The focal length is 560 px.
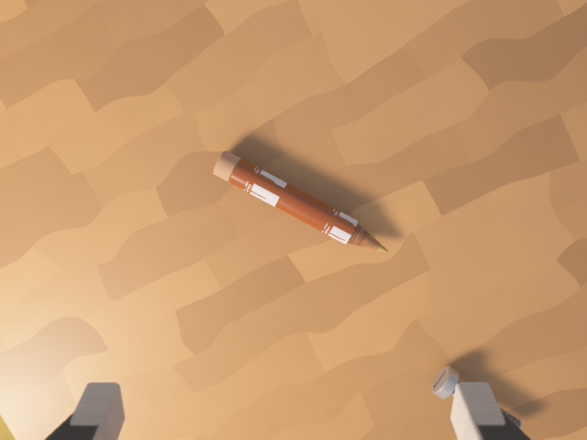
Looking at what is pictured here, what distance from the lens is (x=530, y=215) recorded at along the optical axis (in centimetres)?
39.2

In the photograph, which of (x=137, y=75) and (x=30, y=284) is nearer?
(x=137, y=75)

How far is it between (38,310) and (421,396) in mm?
298

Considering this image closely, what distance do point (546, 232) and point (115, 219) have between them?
12.23 inches

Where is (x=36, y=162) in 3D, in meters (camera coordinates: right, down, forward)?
(-0.189, -0.042, 0.411)

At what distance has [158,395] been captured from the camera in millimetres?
430

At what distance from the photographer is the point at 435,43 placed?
380 mm

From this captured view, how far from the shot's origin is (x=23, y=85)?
403 mm

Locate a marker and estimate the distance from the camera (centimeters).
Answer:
[293,202], 38.3 centimeters

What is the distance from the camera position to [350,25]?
38.2cm

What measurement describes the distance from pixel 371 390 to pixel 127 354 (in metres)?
0.188

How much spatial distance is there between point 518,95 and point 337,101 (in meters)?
0.123

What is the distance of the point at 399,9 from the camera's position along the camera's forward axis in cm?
37.9

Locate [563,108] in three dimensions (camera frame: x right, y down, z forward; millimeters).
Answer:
(184, -76, 381)

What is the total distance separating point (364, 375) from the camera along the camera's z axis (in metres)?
0.417

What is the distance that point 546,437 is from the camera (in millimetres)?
414

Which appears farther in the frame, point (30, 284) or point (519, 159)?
point (30, 284)
